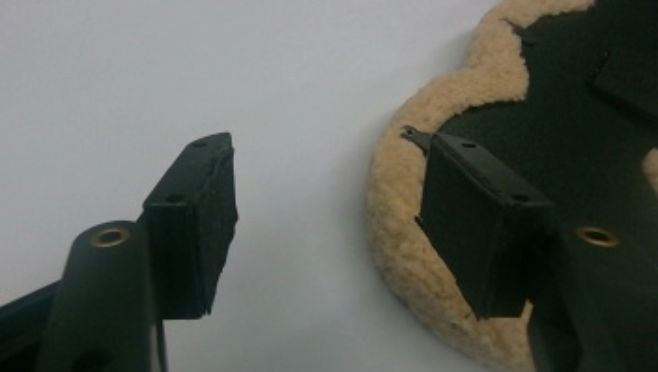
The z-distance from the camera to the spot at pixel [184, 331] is 14.4 cm.
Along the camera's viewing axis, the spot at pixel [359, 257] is 16.6 cm out.
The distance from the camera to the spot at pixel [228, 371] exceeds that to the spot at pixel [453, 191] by 4.4 cm.
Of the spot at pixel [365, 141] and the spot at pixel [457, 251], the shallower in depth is the spot at pixel [457, 251].
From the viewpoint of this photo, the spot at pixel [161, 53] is 21.1 cm away.
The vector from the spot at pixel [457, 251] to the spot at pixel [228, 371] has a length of 9.3 cm.
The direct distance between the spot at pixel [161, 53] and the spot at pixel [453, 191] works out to 18.1 cm.
